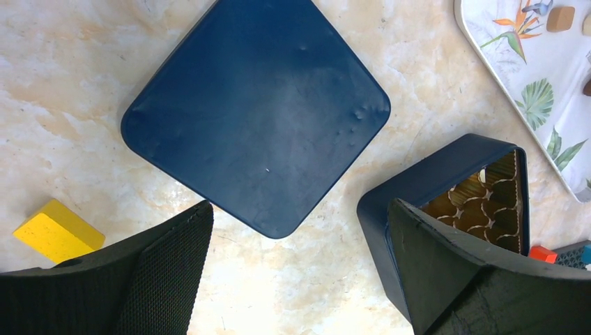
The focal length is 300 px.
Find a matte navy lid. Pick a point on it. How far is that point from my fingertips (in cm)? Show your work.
Where the fingertips would meet: pixel (300, 206), depth ≈ 14.9 cm
Matte navy lid: pixel (257, 114), depth ≈ 26.0 cm
Ahead = object depth − fingertip depth = 26.0 − 14.9 = 11.1 cm
Right of the fingertips ≈ -3.7 cm
Down from the fingertips ≈ -6.5 cm
Total distance = √(ahead² + right² + down²) = √(11.1² + (-3.7)² + (-6.5)²) = 13.4 cm
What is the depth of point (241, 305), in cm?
32.6
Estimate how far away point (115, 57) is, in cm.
21.9
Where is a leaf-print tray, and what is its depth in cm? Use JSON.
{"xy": [536, 59], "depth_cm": 35.6}
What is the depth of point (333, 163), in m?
0.301
